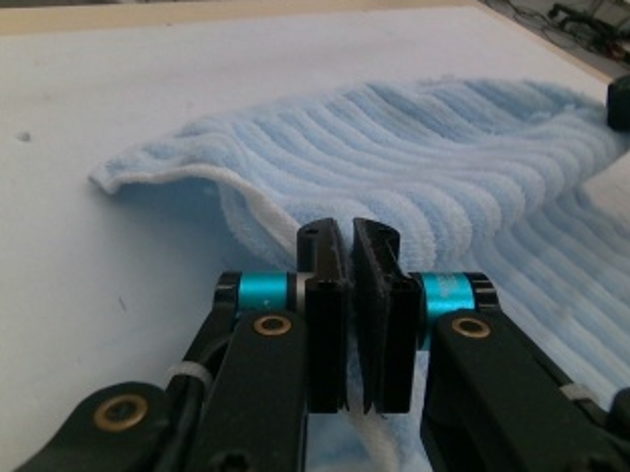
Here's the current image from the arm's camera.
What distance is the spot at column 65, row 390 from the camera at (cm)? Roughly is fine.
approximately 13 centimetres
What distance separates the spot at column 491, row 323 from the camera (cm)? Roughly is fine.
approximately 7 centimetres
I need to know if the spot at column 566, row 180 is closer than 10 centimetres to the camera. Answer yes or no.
no
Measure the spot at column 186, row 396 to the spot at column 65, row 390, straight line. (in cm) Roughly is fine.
approximately 9 centimetres
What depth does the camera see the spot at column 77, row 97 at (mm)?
approximately 222 millimetres
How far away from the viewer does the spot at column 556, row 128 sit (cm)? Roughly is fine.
approximately 24 centimetres
